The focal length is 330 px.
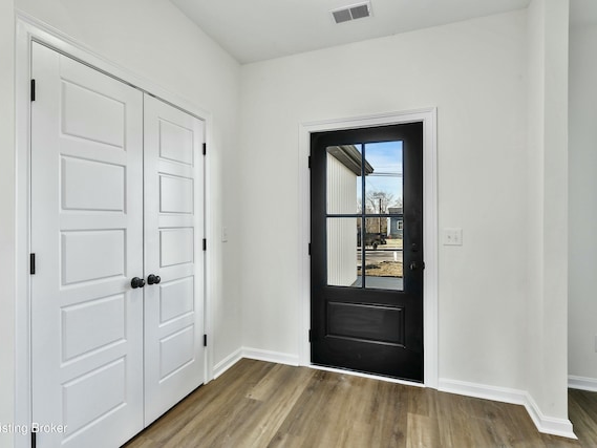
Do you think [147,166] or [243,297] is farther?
[243,297]

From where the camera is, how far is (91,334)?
66.1 inches

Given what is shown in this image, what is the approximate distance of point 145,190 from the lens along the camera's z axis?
2.01 metres

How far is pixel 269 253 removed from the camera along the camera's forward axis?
308cm

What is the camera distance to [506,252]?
243 centimetres

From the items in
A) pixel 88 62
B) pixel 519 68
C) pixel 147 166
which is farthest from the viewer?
pixel 519 68

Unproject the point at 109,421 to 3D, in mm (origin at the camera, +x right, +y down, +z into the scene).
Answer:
(-1039, 1084, 1772)

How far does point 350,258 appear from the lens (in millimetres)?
2863

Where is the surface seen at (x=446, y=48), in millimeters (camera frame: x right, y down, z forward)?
(1124, -1336, 2558)

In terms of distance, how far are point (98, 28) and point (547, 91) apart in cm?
262

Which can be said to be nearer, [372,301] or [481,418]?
[481,418]

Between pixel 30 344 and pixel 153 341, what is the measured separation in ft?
2.51

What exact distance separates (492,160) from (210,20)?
7.66ft

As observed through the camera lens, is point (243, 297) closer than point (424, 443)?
No

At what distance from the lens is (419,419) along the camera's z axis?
7.10 feet

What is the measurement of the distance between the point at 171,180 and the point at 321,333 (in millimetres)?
1804

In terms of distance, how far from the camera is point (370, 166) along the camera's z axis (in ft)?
9.15

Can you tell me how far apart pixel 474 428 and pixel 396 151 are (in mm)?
1986

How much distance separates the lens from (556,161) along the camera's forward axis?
208 cm

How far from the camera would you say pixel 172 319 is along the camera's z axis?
226cm

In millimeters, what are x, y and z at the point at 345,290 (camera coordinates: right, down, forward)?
(405, 573, 2871)

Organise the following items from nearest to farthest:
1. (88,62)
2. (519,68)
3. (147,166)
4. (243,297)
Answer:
(88,62)
(147,166)
(519,68)
(243,297)

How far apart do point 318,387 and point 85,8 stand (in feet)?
9.26
